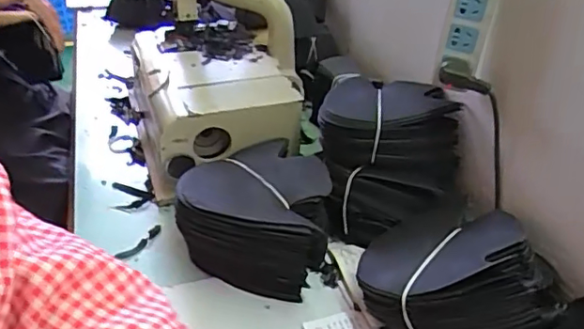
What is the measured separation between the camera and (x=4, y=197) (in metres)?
0.301

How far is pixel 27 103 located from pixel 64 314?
30.93 inches

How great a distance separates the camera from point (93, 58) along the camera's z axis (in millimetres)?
1236

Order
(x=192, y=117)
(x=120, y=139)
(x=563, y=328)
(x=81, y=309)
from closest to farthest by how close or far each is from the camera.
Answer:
(x=81, y=309), (x=563, y=328), (x=192, y=117), (x=120, y=139)

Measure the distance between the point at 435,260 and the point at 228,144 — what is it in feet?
1.210

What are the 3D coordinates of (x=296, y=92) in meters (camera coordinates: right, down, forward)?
(0.006, -0.108, 0.839)

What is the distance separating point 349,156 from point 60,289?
48.7 centimetres

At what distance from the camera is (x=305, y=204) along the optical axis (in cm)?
69.4

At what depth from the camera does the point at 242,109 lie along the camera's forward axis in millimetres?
799

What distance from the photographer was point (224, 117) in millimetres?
794

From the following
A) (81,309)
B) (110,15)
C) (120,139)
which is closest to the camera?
(81,309)

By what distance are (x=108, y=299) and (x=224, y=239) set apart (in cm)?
34.0

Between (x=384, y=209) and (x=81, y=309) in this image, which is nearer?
(x=81, y=309)

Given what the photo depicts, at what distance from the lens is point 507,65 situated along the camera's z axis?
66.1 centimetres

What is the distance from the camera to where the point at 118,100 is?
1.049 meters

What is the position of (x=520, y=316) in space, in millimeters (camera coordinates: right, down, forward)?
(225, 149, 547)

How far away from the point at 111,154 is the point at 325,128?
0.384 m

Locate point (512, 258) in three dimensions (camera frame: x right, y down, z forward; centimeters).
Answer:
(22.4, 9.6, 56.5)

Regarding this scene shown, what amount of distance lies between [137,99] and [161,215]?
32.0cm

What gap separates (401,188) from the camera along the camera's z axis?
717mm

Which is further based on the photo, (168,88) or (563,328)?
(168,88)

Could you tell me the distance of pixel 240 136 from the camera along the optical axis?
32.42 inches

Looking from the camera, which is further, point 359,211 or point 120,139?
point 120,139
